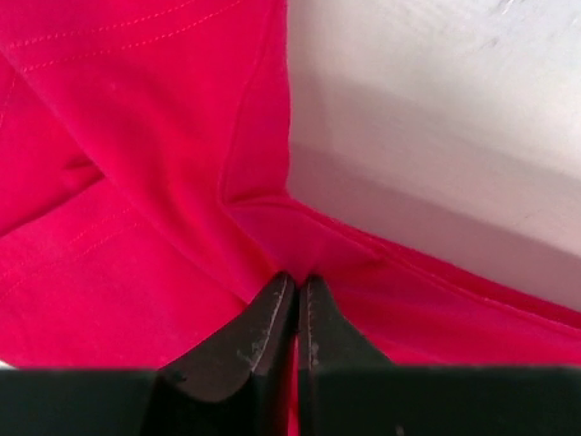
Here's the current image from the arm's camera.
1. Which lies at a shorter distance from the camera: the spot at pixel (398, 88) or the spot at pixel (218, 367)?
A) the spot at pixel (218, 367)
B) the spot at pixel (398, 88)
A) the spot at pixel (218, 367)
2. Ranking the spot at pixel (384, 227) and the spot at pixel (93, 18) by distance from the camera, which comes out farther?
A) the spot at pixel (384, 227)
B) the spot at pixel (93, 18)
A) the spot at pixel (384, 227)
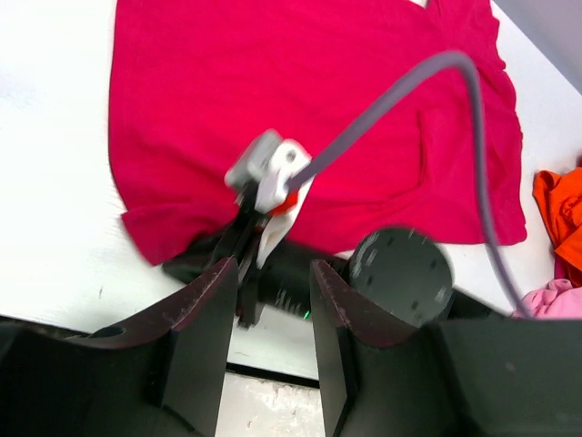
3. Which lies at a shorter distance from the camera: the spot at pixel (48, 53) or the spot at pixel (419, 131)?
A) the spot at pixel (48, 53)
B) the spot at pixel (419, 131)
A) the spot at pixel (48, 53)
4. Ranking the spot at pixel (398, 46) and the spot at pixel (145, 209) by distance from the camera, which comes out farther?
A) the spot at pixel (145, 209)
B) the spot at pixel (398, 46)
B) the spot at pixel (398, 46)
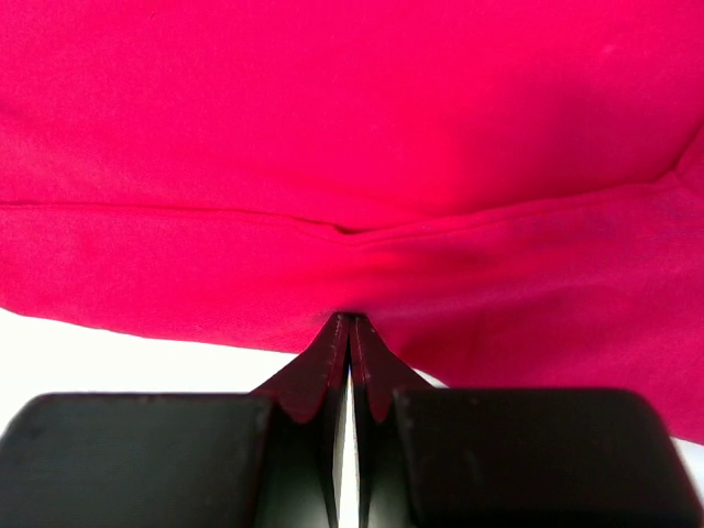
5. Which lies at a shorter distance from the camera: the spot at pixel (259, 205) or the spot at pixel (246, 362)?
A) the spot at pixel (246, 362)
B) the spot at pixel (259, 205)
B) the spot at pixel (259, 205)
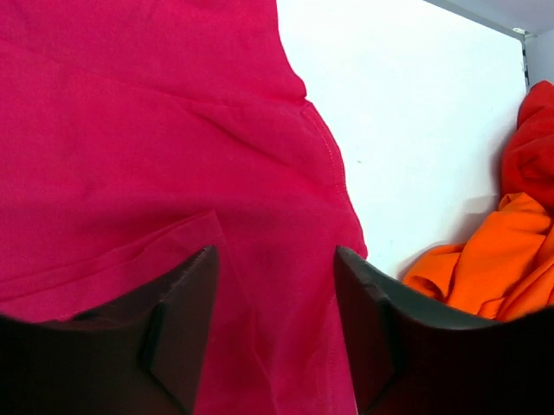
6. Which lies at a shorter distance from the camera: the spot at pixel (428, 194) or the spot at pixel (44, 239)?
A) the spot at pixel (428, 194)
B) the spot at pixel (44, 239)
B) the spot at pixel (44, 239)
